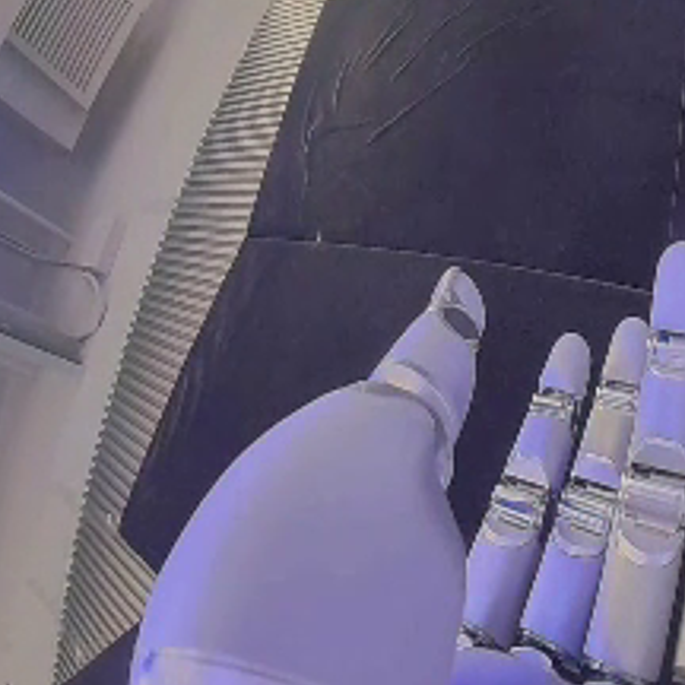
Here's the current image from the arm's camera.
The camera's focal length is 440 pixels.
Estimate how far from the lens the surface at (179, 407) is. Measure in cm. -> Its depth is about 108.1cm.
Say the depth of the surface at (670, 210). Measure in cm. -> I'd say 57.3cm.
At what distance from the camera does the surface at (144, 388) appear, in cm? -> Close to 134.0cm.
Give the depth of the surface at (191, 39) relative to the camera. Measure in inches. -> Depth: 71.2in.
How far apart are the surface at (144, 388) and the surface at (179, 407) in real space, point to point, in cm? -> Around 34.1cm, point to point.
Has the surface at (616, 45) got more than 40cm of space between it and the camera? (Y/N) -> Y.
